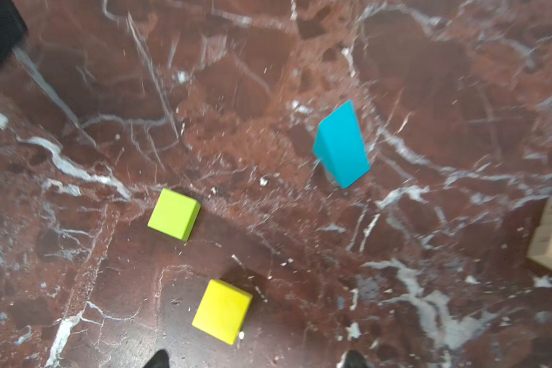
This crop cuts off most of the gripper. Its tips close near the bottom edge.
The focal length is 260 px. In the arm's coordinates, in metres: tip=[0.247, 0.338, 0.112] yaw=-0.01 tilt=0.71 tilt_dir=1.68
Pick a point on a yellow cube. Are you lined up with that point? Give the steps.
Yellow cube: pixel (222, 312)
Where the gripper would land if lowered vertically: (265, 320)
Offset right in the picture ≈ -0.027 m
Offset up in the picture ≈ 0.010 m
Picture right, in the arm's axes = (cos(yaw), sin(yaw)) = (cos(-0.01), sin(-0.01)) = (1.000, -0.010)
Picture up, in the arm's axes = (-sin(yaw), cos(yaw)) = (0.010, 1.000)
Move = offset right × picture right + offset up × picture up = -0.027 × (1.000, -0.010) + 0.010 × (0.010, 1.000) = (-0.027, 0.010) m
Goal = tip + move = (0.247, 0.338) + (-0.027, 0.010) = (0.220, 0.348) m
Distance to move = √((-0.027)² + 0.010²) = 0.029 m
Lined up (within 0.02 m)? 0.029 ≥ 0.02, so no
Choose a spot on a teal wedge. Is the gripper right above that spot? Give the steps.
Teal wedge: pixel (341, 144)
Where the gripper would land if lowered vertically: (265, 320)
Offset right in the picture ≈ 0.061 m
Offset up in the picture ≈ 0.122 m
Picture right, in the arm's axes = (cos(yaw), sin(yaw)) = (cos(-0.01), sin(-0.01)) = (1.000, -0.010)
Picture up, in the arm's axes = (-sin(yaw), cos(yaw)) = (0.010, 1.000)
Move = offset right × picture right + offset up × picture up = 0.061 × (1.000, -0.010) + 0.122 × (0.010, 1.000) = (0.062, 0.121) m
Goal = tip + move = (0.247, 0.338) + (0.062, 0.121) = (0.309, 0.459) m
Distance to move = √(0.062² + 0.121²) = 0.136 m
Lined up (within 0.02 m)? 0.136 ≥ 0.02, so no
